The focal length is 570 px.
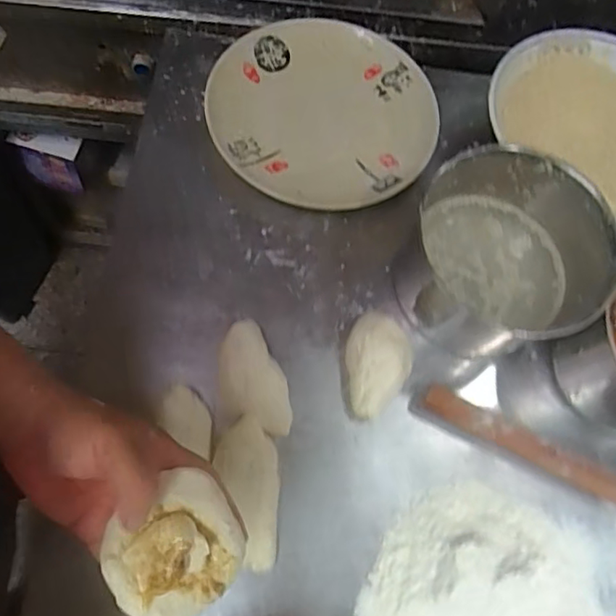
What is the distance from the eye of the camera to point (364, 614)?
46.8 centimetres

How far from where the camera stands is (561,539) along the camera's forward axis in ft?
1.683

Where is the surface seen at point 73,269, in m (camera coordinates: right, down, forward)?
(-0.582, -0.094, 1.364)

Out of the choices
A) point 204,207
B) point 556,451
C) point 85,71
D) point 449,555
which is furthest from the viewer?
point 85,71

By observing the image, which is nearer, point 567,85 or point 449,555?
point 449,555

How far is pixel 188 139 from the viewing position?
610 mm

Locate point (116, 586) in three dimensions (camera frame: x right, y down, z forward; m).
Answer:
(-0.107, 0.155, 0.309)

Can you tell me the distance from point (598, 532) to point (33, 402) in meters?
0.485

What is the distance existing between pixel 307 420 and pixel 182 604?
0.733 feet

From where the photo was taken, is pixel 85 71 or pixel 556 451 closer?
pixel 556 451

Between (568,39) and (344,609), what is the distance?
62.6 cm

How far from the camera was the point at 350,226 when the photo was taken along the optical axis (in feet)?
1.936

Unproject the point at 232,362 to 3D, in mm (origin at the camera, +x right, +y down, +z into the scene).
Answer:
(-70, 50, 515)

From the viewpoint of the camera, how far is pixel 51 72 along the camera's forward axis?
0.825m

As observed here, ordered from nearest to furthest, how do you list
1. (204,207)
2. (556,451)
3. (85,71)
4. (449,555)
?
(449,555) → (556,451) → (204,207) → (85,71)

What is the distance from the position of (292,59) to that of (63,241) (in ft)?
3.081

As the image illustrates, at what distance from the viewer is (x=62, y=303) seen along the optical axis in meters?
1.349

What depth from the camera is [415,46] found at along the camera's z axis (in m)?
0.718

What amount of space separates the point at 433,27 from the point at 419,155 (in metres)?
0.196

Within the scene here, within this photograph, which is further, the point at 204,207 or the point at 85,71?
the point at 85,71

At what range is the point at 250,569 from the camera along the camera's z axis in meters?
0.469

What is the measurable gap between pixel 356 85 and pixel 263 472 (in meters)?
0.439

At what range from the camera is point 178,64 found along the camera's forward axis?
0.643m
